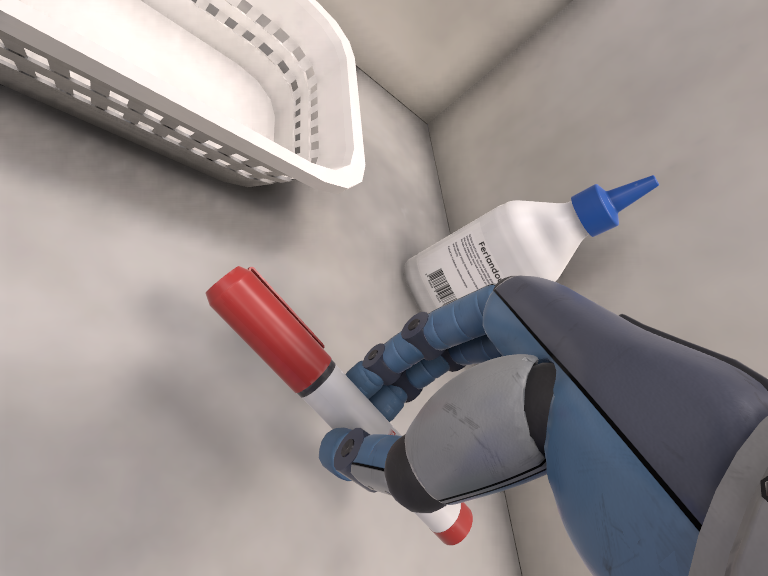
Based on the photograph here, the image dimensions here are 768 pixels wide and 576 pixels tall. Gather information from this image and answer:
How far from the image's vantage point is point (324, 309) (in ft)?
0.791

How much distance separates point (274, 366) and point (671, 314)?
0.250 m

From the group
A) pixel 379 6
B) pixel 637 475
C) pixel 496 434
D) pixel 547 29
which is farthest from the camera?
pixel 547 29

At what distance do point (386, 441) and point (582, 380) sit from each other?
0.191 feet

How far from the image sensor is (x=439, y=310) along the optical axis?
0.137 metres

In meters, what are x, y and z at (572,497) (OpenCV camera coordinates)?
(0.030, 0.034, 0.062)

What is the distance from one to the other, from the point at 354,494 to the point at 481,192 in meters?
0.297

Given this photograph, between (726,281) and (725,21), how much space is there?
0.187m

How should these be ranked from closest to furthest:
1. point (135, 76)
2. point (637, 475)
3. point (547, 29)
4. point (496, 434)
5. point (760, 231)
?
point (637, 475)
point (496, 434)
point (135, 76)
point (760, 231)
point (547, 29)

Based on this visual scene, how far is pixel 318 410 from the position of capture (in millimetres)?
138

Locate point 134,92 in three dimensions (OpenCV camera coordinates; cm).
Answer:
(-9.3, -7.3, 14.3)

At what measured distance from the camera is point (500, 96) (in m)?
0.402

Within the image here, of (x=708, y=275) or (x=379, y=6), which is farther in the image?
(x=379, y=6)

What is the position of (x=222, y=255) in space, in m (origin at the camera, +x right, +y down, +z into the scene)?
(-0.086, -0.017, 0.205)

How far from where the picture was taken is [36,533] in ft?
0.396

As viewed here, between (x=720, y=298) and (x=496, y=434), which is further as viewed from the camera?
(x=720, y=298)

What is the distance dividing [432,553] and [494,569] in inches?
2.49

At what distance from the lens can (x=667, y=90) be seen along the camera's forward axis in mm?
284

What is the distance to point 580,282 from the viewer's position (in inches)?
11.57

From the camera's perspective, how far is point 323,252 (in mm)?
261

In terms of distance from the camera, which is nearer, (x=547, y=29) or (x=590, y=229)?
(x=590, y=229)

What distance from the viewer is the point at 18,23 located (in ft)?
0.393

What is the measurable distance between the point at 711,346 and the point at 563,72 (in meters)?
0.265
